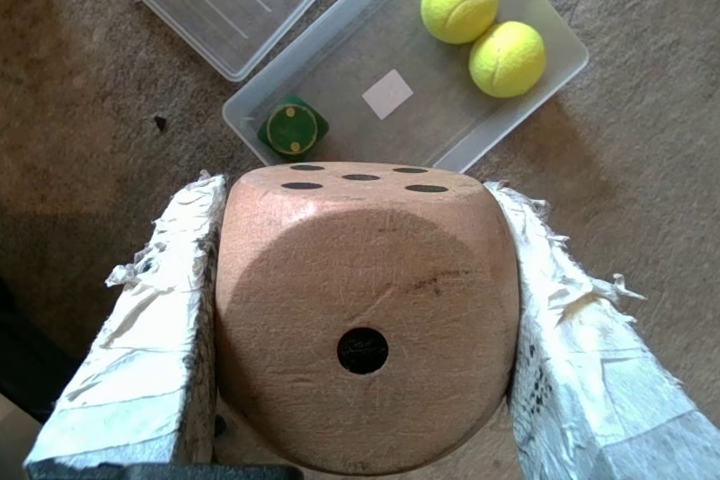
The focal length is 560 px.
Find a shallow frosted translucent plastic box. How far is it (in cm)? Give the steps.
Position in the image: (368, 40)
Opposite edges: (336, 2), (478, 159)
Apparent size = √((478 - 336)² + (159 - 2)²) = 212 px
True size ≈ 20.4 cm
Distance = focal length · true size / apparent size = 560 · 20.4 / 212 = 53.9 cm
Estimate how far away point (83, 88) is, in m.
0.563
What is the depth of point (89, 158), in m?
0.571
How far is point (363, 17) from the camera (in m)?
0.547
